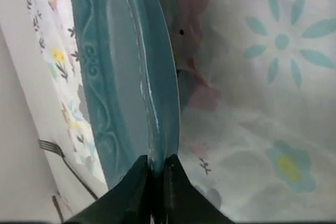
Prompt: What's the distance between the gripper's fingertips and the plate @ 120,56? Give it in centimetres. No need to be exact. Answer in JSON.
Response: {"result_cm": 11}

